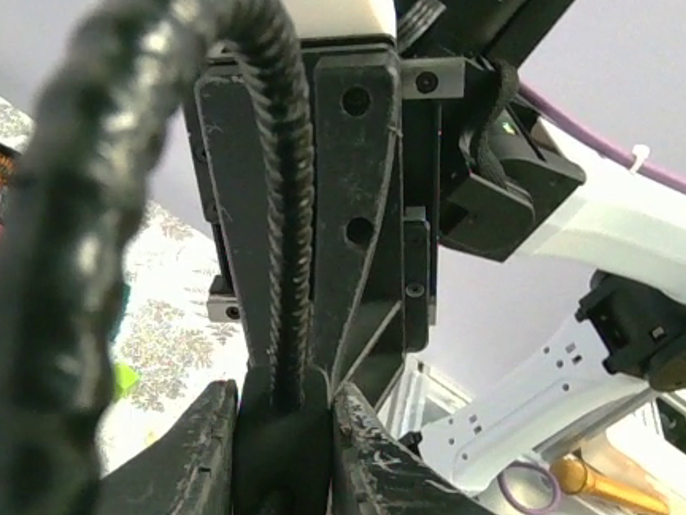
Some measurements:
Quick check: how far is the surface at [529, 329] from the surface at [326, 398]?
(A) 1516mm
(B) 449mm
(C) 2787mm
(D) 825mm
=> D
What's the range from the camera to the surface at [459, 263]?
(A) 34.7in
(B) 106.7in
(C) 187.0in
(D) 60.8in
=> A
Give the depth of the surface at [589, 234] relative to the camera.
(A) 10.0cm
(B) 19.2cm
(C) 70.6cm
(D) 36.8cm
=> D
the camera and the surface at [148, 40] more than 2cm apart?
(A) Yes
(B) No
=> A
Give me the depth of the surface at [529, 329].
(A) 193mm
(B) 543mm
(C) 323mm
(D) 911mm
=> D
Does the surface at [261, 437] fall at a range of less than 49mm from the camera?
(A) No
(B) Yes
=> A
